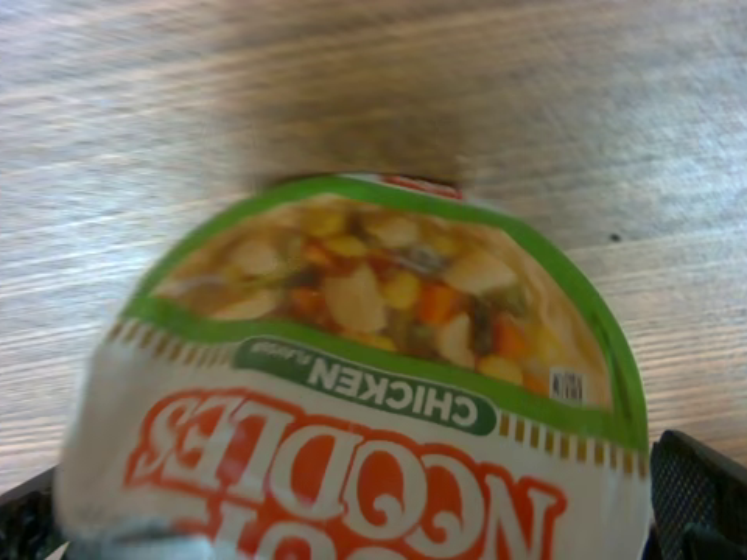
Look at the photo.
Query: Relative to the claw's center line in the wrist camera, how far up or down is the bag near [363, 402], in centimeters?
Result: 2.6 up
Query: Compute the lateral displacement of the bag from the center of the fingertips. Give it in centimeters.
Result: 0.4 left
